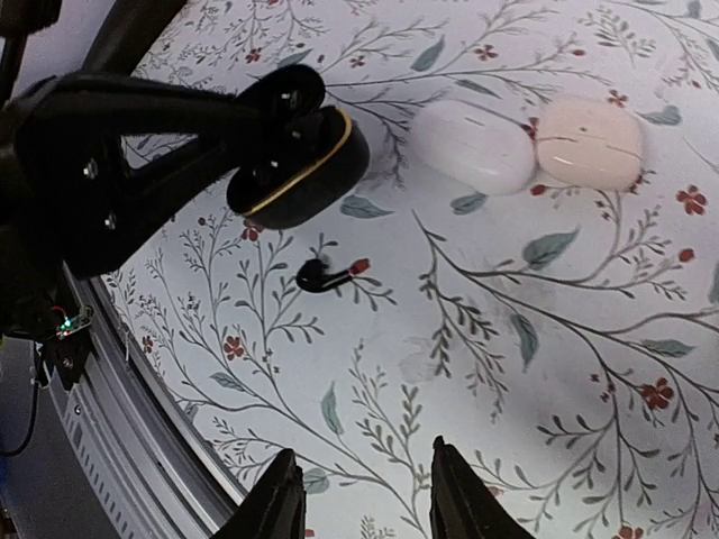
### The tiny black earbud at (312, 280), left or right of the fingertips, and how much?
left by 27 mm

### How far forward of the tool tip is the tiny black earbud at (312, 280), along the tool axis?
126 mm

